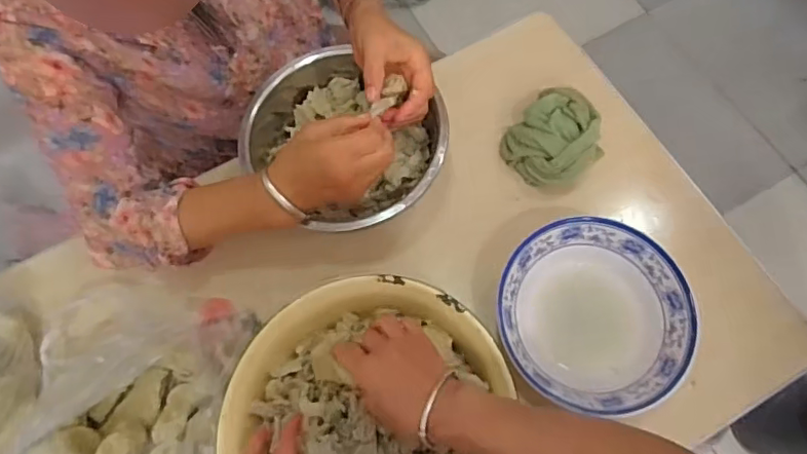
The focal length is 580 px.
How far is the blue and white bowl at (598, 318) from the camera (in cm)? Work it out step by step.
Endpoints: (598, 217), (598, 416)
True size ≈ 21.5 cm
Size in the image = 416 − 217 = 199 px
Depth = focal length × true size ÷ size in the image = 580 × 21.5 ÷ 199 = 62.7 cm
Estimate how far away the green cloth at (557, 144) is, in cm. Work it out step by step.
Endpoints: (518, 175), (591, 102)
True size ≈ 13.1 cm
Size in the image = √((591 − 518)² + (175 − 102)²) = 103 px
Depth = focal length × true size ÷ size in the image = 580 × 13.1 ÷ 103 = 73.8 cm
